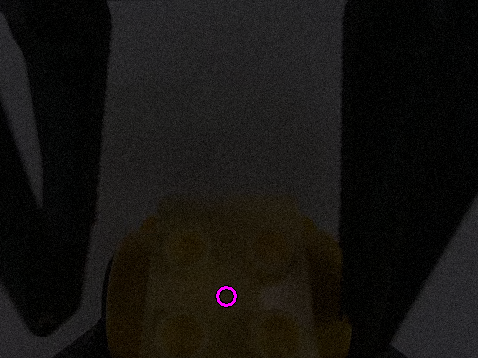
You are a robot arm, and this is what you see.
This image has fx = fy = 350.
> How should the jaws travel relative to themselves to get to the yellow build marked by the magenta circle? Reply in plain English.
The gripper-frame move from the fingertips to the yellow build marked by the magenta circle is 0 cm to the right, 3 cm up and 1 cm back.
